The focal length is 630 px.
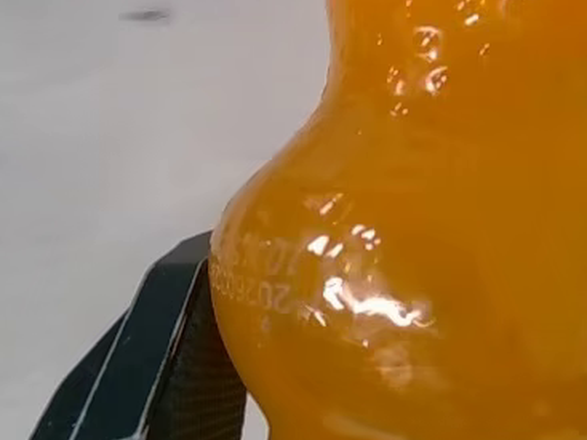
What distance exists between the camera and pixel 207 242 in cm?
8.2

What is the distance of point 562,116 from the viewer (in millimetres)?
59

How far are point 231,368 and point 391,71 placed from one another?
0.132 ft

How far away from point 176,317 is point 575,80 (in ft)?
0.159

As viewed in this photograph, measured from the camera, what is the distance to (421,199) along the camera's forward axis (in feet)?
0.196

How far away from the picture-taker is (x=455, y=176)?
0.060m

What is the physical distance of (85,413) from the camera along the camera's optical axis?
0.210 feet

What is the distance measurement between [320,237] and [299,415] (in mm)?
18

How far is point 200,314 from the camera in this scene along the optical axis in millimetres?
73

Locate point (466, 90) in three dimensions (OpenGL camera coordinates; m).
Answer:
(0.017, 0.013, -0.061)

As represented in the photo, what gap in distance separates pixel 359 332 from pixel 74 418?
0.095 ft

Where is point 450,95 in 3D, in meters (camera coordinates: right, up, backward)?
(0.016, 0.013, -0.062)

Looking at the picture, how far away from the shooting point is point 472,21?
6.0cm

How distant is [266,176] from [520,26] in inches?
1.21

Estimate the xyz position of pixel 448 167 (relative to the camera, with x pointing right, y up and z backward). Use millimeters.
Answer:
(15, 5, -60)

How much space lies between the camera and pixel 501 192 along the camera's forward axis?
59 mm

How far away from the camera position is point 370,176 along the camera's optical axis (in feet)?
0.203
